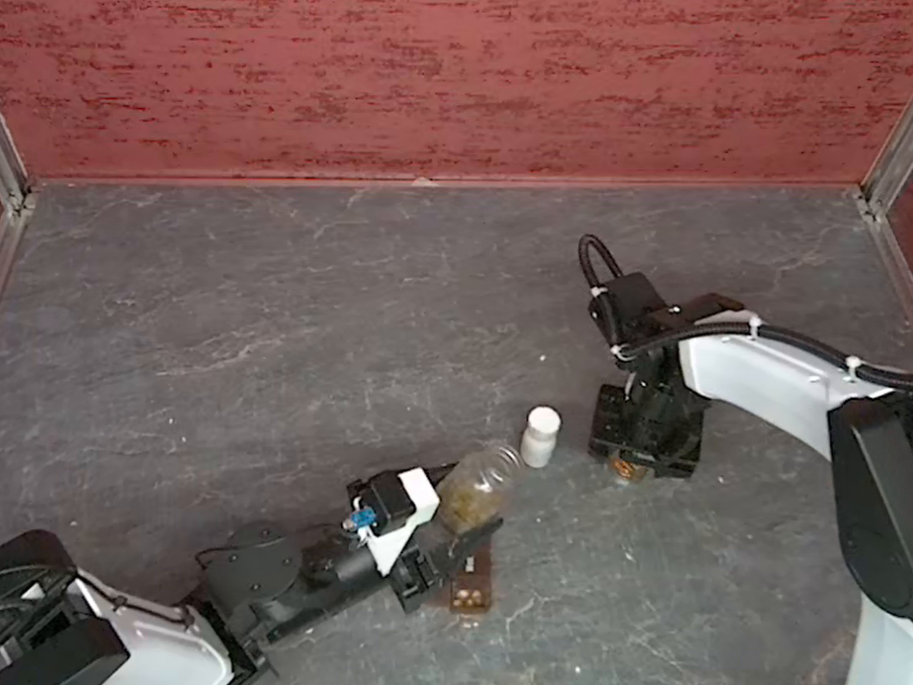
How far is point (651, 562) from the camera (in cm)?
91.5
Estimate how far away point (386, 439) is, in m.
0.996
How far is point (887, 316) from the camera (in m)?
1.108
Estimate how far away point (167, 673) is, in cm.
58.8
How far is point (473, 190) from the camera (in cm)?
124.4
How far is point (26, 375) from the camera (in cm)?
105.3
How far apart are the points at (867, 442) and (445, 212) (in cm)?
75.3
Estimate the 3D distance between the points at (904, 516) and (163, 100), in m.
0.956
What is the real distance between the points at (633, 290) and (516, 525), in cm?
28.2
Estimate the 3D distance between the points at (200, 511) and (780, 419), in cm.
59.3
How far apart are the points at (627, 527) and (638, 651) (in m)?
0.123
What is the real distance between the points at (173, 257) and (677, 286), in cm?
64.3
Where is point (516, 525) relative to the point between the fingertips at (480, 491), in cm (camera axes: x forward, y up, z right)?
17.7, -7.8, 5.0
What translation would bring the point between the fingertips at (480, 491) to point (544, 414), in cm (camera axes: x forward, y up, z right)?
18.1, 3.5, 8.1
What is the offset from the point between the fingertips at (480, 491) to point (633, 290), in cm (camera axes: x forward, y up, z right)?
7.0, 16.6, 14.5
